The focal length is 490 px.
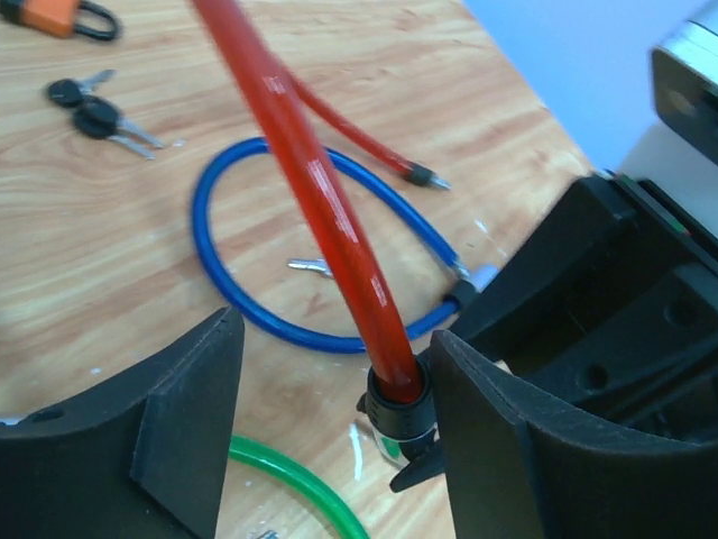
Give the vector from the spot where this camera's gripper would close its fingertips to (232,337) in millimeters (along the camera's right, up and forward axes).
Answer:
(-27, 1, -16)

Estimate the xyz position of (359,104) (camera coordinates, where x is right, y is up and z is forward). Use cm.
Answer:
(0.0, 15.6, 46.3)

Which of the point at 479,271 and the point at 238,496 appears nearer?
the point at 238,496

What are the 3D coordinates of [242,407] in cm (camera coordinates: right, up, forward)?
(-6.9, -8.1, 28.1)

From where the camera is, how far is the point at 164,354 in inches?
4.36

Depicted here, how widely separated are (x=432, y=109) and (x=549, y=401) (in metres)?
0.479

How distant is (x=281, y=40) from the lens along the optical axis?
446 millimetres

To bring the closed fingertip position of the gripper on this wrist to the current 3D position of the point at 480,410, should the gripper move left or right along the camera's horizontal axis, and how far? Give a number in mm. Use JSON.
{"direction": "right", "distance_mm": 31}

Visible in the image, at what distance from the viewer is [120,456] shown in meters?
0.065

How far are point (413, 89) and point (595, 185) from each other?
1.295 feet

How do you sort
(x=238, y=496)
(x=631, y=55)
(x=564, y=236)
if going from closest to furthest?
(x=564, y=236), (x=238, y=496), (x=631, y=55)

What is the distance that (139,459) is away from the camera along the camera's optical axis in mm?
70

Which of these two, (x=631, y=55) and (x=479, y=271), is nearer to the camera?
(x=479, y=271)

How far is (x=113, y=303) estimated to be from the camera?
0.268 metres

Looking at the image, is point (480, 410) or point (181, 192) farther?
point (181, 192)

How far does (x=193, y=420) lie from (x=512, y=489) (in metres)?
0.060

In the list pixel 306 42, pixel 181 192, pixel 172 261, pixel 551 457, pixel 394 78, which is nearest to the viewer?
pixel 551 457

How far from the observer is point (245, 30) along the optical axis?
0.126 metres

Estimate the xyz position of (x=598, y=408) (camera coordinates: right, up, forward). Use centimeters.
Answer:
(7.7, -4.5, 15.8)

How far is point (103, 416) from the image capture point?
75mm

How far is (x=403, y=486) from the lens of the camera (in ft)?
0.590

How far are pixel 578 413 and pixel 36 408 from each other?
24.6 cm

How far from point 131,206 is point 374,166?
215 mm

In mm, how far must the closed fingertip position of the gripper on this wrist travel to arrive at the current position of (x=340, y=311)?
199

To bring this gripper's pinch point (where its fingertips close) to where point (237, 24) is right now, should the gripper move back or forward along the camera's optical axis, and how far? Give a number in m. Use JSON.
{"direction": "back", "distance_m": 0.022}

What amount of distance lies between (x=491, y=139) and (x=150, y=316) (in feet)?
1.419

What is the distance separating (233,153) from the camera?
1.147ft
